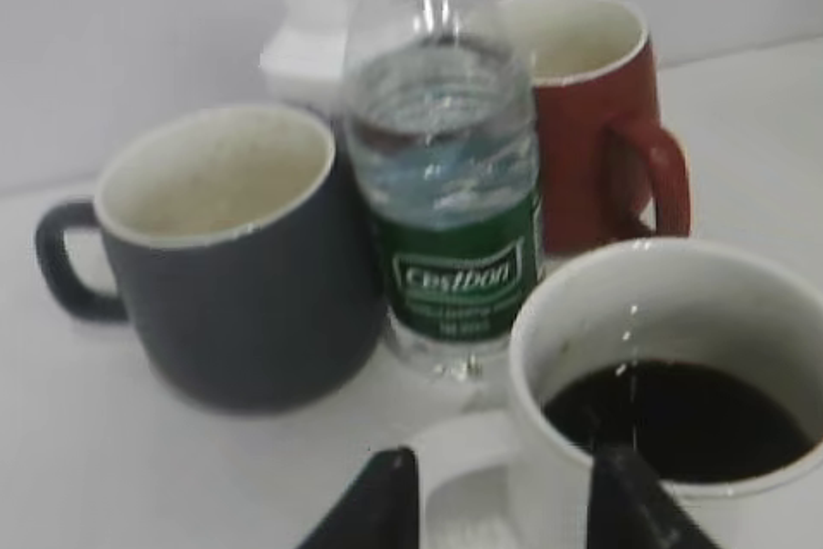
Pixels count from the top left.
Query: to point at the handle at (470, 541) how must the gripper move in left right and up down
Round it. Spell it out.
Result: one centimetre left; eight centimetres down
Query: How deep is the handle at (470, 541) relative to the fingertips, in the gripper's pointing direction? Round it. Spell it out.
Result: nine centimetres
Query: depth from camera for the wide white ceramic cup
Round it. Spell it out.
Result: twenty-three centimetres
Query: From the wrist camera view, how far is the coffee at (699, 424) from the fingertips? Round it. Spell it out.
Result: thirteen centimetres
